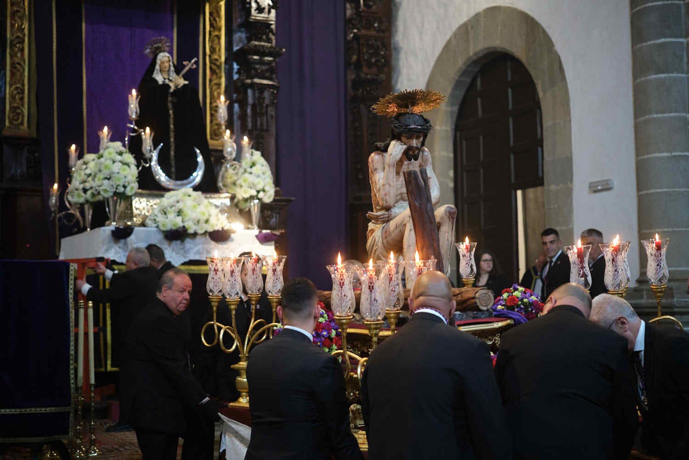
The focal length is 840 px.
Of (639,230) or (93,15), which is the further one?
(93,15)

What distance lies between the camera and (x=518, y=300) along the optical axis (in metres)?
5.03

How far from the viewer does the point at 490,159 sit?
10.1 metres

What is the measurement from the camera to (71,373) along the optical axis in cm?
540

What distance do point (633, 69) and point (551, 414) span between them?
535 centimetres

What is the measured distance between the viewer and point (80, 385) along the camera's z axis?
18.7ft

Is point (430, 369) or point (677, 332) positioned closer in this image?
point (430, 369)

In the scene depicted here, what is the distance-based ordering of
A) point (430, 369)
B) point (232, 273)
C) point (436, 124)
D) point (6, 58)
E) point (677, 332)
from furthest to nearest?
point (436, 124) > point (6, 58) > point (232, 273) > point (677, 332) > point (430, 369)

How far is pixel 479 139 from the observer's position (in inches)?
406

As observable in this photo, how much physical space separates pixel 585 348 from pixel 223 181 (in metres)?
6.06

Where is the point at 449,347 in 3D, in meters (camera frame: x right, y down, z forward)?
(0.37, 0.41, 2.96)

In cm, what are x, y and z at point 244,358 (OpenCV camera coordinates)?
(-54, 69, 452)

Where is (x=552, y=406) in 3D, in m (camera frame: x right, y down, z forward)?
(0.77, 0.65, 3.12)

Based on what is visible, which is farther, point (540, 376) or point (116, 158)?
point (116, 158)

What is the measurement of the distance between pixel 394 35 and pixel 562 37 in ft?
10.3

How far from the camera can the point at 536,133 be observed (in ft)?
30.3

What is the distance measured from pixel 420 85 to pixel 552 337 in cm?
817

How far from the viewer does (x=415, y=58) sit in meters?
11.1

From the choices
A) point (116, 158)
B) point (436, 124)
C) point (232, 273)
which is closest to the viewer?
point (232, 273)

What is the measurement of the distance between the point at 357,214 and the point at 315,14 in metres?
2.58

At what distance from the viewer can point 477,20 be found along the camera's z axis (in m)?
9.97

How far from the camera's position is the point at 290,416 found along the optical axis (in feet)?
10.7

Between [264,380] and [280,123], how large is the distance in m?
7.31
